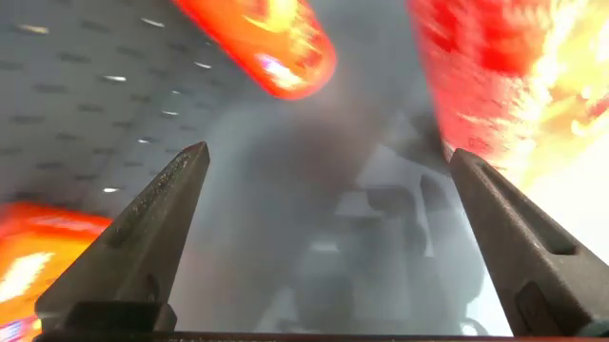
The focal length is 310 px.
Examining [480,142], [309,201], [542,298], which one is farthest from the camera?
[309,201]

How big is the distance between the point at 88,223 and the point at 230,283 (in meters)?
0.118

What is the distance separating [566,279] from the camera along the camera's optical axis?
0.069 metres

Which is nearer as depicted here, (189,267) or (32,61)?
(32,61)

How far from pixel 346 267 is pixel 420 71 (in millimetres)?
144

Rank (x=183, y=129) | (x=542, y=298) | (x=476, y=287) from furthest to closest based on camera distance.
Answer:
(x=183, y=129) → (x=476, y=287) → (x=542, y=298)

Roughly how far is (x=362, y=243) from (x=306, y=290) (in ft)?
0.151

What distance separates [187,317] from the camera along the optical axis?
23.0 centimetres

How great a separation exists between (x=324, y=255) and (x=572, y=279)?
0.141 metres

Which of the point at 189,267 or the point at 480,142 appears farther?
the point at 189,267

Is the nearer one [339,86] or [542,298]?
[542,298]

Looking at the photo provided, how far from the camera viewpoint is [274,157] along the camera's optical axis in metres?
0.245

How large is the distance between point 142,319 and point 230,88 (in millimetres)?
258

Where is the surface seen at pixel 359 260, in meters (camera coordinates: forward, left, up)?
(0.188, -0.033, -0.052)

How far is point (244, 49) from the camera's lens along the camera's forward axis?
20.7 centimetres

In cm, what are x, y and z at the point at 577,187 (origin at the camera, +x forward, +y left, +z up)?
(15.9, -14.1, -0.7)

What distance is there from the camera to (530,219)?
8.6cm

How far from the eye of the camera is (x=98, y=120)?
8.87 inches

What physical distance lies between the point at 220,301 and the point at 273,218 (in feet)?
0.232

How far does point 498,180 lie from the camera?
0.327 ft

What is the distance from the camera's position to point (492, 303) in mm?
156

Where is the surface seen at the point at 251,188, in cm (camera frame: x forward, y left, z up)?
(24.5, 4.2, -1.1)

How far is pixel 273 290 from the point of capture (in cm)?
20.7
